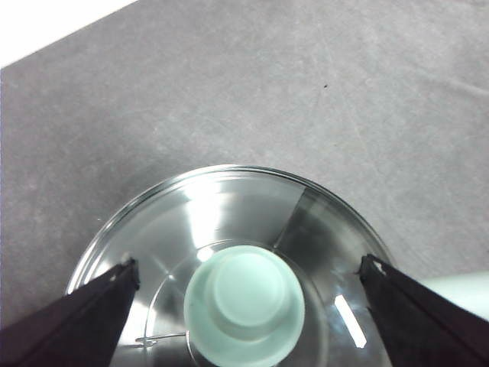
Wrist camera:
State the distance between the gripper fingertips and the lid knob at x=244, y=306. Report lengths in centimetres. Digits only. 1.4
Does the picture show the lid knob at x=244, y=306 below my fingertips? yes
